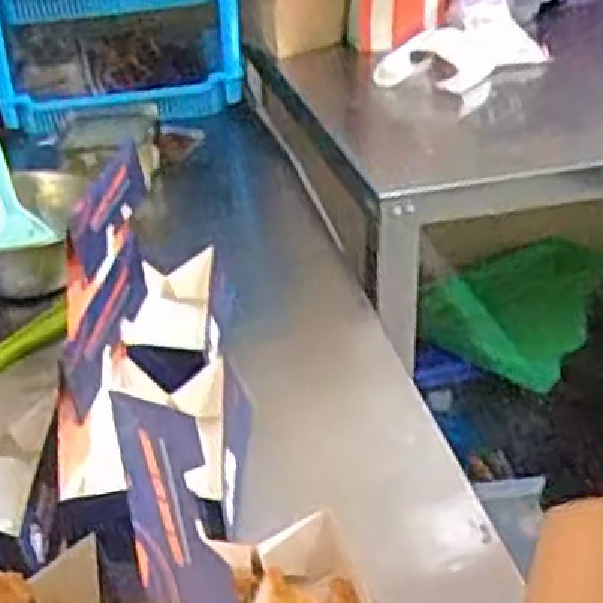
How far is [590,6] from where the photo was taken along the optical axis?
4.682 feet

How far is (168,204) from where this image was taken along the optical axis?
117.1cm

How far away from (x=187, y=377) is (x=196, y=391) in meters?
0.012

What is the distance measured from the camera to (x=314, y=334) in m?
1.208

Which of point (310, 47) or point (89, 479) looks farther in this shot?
point (310, 47)

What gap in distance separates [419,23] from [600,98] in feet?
1.031

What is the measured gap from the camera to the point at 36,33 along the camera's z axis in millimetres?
1308

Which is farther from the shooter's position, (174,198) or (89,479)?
(174,198)

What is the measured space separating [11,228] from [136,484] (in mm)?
577

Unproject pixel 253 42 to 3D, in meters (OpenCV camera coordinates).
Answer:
(-0.060, -0.303, 1.338)

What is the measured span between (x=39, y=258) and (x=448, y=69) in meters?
0.524

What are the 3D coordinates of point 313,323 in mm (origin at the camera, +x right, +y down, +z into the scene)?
(12, 26, 1210)

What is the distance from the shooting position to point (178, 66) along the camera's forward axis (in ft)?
4.702

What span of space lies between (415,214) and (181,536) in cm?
57.4

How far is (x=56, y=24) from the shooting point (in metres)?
1.276

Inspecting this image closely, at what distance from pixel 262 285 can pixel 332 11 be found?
38.7cm

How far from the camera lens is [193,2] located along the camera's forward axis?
1.349 metres

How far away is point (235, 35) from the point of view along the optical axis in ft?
4.299

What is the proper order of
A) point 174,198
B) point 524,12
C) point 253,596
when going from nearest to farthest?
point 253,596 < point 174,198 < point 524,12

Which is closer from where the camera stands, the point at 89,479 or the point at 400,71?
the point at 89,479

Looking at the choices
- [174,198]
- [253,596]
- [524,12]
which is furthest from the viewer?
[524,12]

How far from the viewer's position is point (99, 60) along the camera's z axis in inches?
54.55

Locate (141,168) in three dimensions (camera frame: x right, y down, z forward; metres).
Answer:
(-0.175, -0.144, 1.193)
